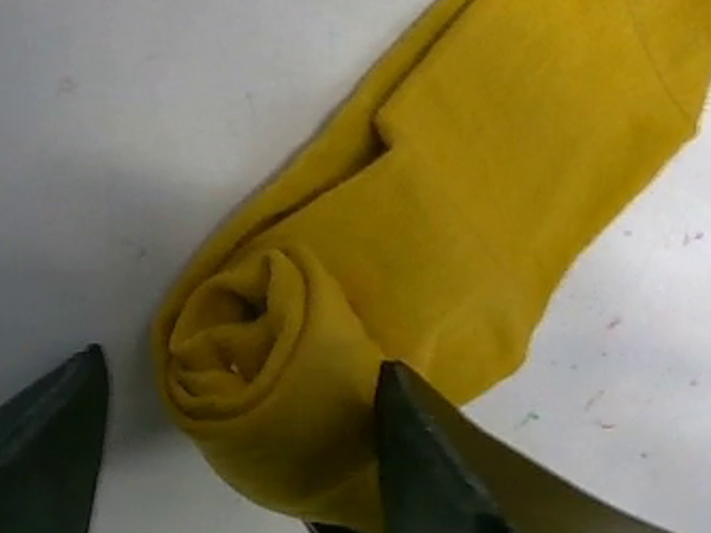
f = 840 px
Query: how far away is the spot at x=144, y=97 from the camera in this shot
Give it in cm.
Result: Around 13.6 centimetres
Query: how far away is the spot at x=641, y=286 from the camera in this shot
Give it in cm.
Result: Around 26.1 centimetres
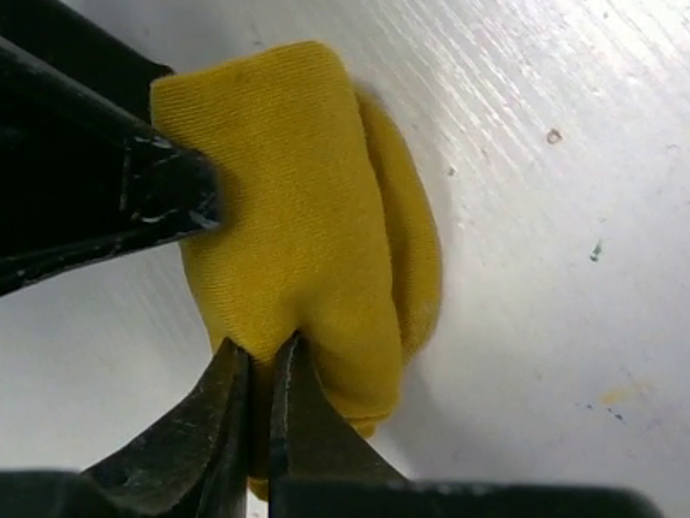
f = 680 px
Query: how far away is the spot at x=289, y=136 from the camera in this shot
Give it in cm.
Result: Around 12.5 centimetres
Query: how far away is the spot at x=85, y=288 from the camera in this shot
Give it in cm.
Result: Around 20.4 centimetres
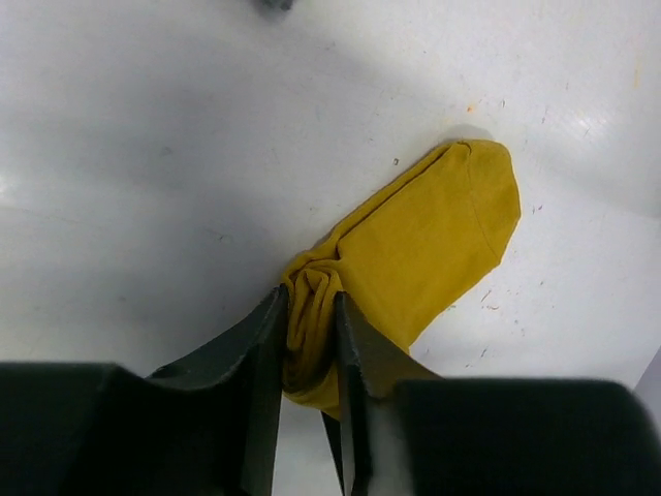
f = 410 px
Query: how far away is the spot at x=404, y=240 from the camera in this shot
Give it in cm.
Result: Around 17.7 centimetres
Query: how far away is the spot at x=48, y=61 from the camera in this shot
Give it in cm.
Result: Around 9.4 centimetres
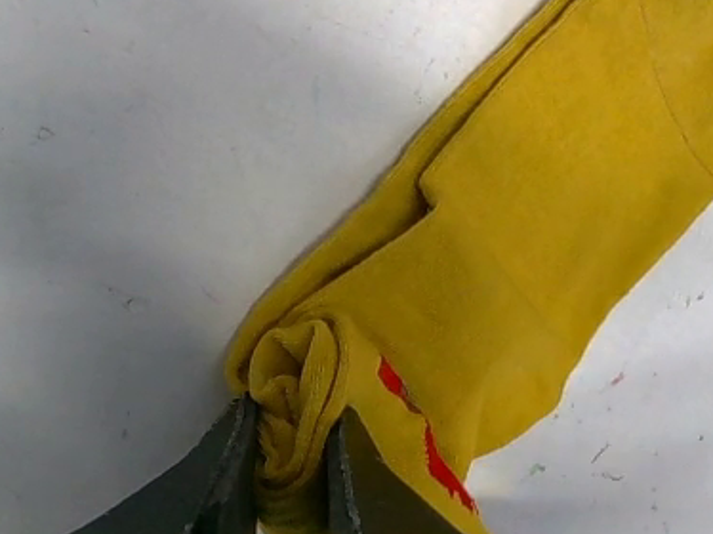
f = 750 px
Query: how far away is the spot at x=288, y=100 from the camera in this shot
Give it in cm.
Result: Around 14.3 centimetres
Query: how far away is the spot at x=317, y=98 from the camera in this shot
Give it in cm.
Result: Around 14.6 centimetres
